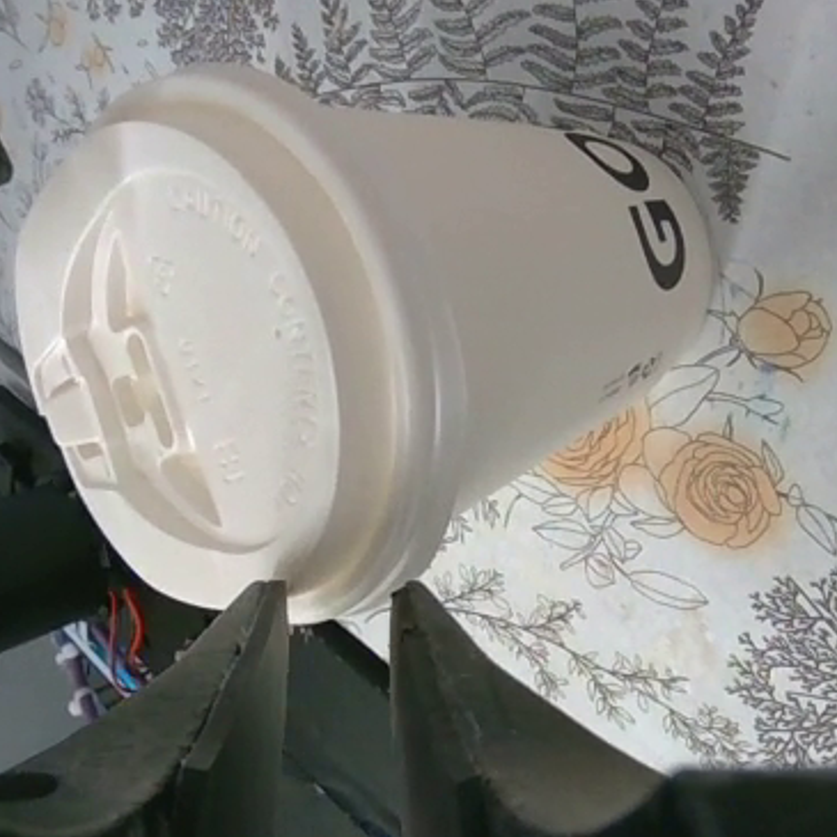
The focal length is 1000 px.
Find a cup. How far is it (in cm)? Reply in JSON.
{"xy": [349, 301], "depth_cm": 13.0}
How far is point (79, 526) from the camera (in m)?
0.418
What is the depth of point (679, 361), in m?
0.224
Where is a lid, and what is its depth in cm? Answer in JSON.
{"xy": [166, 313], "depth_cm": 15.6}
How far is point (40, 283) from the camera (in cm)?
16.8
